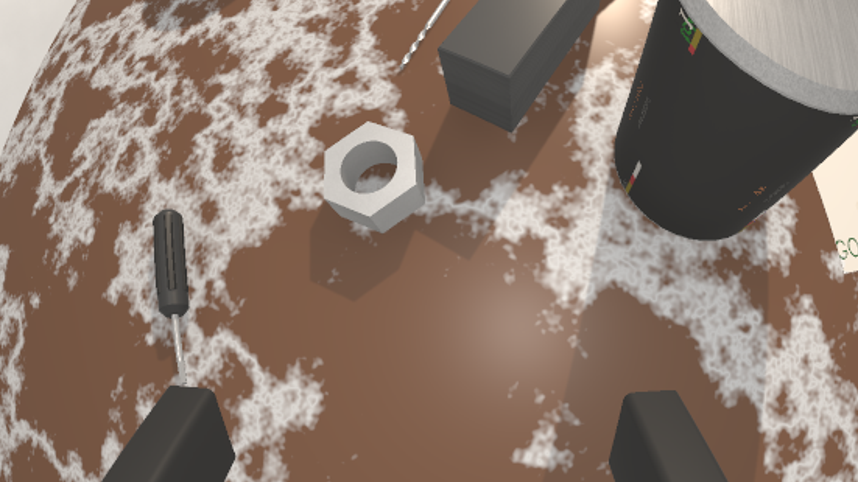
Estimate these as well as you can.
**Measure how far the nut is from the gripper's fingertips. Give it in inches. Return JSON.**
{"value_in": 5.3}

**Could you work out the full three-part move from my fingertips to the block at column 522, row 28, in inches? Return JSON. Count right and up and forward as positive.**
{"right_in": 1.4, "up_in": 3.8, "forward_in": 4.6}

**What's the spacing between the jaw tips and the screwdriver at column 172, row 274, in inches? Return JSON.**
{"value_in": 6.1}

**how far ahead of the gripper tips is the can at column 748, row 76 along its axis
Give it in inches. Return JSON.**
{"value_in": 0.8}

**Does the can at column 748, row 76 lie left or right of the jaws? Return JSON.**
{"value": "right"}

